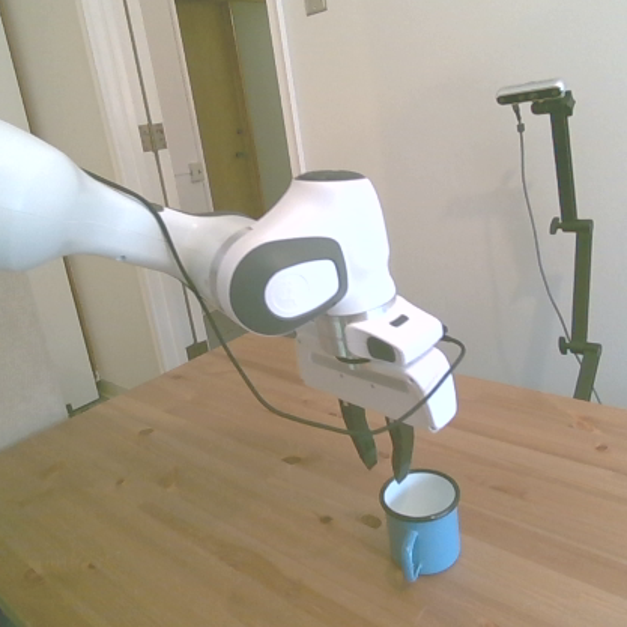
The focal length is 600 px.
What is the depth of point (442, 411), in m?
0.562
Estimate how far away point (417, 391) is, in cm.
56.3
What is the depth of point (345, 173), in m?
0.538
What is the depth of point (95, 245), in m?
0.521
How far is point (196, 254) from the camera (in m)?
0.568
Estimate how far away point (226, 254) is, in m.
0.514
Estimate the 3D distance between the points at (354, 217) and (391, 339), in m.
0.117
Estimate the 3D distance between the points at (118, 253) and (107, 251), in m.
0.009
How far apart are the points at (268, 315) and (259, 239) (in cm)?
6.4
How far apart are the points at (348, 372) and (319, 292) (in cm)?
14.7
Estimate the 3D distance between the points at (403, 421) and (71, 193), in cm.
38.5
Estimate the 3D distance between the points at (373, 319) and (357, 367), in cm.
7.7
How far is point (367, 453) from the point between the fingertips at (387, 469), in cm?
2.9
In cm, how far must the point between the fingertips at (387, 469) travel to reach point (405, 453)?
4.8
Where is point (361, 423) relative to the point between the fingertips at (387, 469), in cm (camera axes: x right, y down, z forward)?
-2.9, -5.6, -1.3
